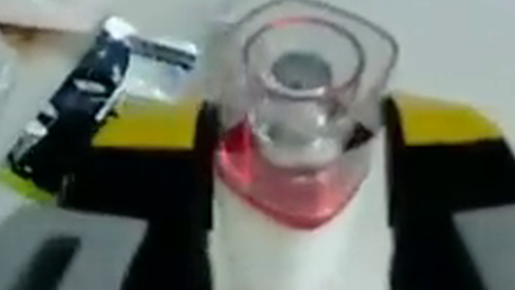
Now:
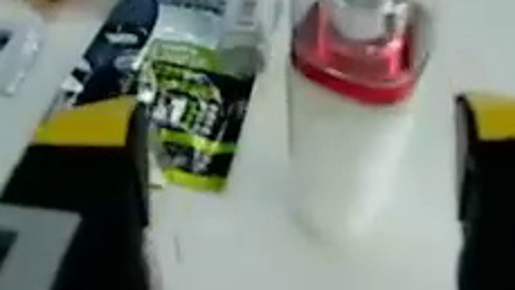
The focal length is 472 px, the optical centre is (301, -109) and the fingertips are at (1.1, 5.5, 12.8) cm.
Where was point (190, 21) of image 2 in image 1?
[159, 75]
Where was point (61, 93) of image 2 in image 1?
[25, 135]
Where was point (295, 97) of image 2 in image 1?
[225, 201]
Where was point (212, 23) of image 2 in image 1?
[180, 79]
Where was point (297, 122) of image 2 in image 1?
[229, 219]
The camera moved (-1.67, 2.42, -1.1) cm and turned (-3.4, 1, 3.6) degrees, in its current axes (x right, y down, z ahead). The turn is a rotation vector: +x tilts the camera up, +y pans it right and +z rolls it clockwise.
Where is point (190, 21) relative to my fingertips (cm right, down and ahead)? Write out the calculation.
In image 1: (159, 75)
Lens distortion: too large to triangulate
Estimated depth ≈ 30.3 cm
Right of the camera ≈ -7.5 cm
Down from the camera ≈ 8.7 cm
Offset = (right, down, depth) - fingertips = (-7.5, 8.7, 30.3) - (1.1, 5.5, 12.8) = (-8.6, 3.2, 17.5) cm
Between the fingers? no
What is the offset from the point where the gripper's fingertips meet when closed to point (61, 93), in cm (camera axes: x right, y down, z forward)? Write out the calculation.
In image 1: (25, 135)
Lens distortion: too large to triangulate
Estimated depth ≈ 24.1 cm
Right of the camera ≈ -14.5 cm
Down from the camera ≈ 12.3 cm
Offset = (right, down, depth) - fingertips = (-14.5, 12.3, 24.1) - (1.1, 5.5, 12.8) = (-15.6, 6.8, 11.3) cm
Between the fingers? no
